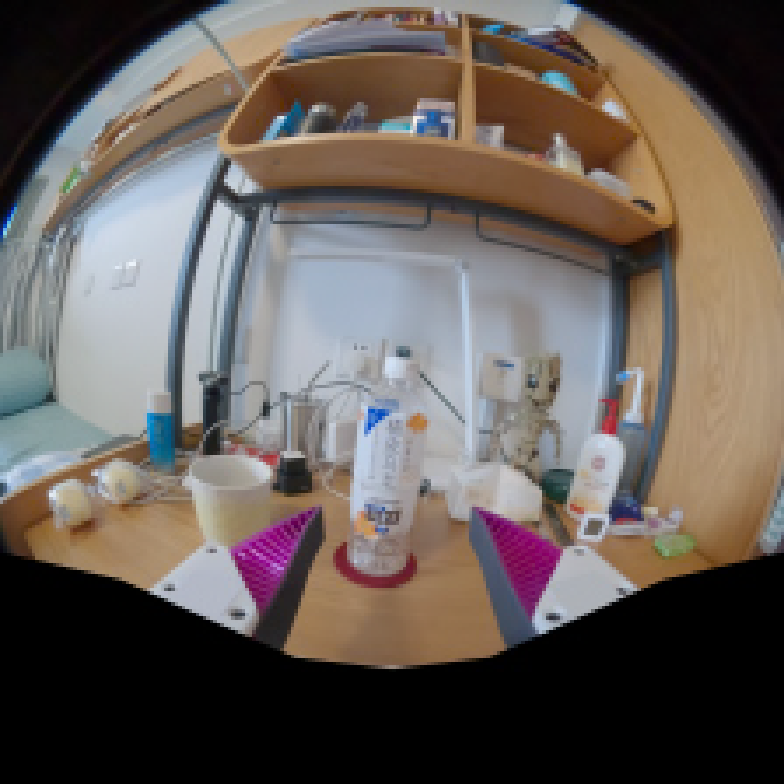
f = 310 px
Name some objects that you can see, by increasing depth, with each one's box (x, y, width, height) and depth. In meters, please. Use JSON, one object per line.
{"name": "white cup", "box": [189, 455, 84, 91], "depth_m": 0.229}
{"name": "red round coaster", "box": [332, 542, 84, 46], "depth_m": 0.271}
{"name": "blue spray can", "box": [147, 392, 28, 80], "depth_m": 0.332}
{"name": "black power adapter", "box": [273, 452, 39, 42], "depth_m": 0.405}
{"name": "robot figurine", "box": [504, 354, 60, 129], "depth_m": 0.432}
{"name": "white desk lamp", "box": [287, 248, 189, 218], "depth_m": 0.492}

